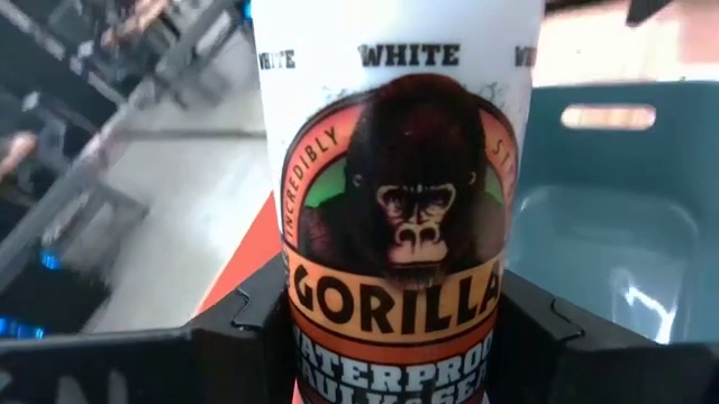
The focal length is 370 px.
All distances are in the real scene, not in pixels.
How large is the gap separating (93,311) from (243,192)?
1414 millimetres

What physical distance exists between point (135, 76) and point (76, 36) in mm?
458

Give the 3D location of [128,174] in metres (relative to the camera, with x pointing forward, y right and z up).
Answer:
(3.346, -2.169, 0.280)

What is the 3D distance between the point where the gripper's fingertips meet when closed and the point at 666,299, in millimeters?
297

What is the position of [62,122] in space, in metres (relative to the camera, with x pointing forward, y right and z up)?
(2.903, -2.423, 0.661)

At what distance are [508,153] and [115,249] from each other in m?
3.242

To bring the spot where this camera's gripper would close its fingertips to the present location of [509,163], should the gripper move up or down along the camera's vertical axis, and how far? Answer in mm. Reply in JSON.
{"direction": "up", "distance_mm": 26}

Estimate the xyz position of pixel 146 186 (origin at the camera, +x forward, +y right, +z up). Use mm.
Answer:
(3048, -1822, 151)

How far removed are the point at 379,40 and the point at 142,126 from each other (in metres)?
4.485

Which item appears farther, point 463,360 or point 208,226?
point 208,226

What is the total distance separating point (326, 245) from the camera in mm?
62

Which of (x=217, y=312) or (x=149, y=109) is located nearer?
(x=217, y=312)

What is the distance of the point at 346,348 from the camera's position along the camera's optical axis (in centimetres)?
6.6

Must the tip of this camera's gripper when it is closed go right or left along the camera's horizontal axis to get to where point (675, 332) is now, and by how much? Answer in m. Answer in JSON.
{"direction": "right", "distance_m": 0.227}

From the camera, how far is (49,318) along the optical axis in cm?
237.2

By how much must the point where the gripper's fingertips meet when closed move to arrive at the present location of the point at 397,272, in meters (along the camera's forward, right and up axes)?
(-0.050, -0.004, 0.008)

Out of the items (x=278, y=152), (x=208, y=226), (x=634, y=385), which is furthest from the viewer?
(x=208, y=226)

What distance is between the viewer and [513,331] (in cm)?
7.1

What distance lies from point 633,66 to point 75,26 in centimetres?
373.2

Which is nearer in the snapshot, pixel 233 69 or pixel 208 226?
pixel 208 226

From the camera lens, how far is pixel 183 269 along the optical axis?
2.163m

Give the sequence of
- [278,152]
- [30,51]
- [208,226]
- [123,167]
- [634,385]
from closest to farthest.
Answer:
[634,385], [278,152], [208,226], [30,51], [123,167]

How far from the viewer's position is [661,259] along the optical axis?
0.304m

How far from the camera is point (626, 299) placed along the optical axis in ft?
0.978

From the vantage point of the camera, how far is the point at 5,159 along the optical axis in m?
2.476

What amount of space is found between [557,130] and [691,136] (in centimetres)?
10.3

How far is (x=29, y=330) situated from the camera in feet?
7.605
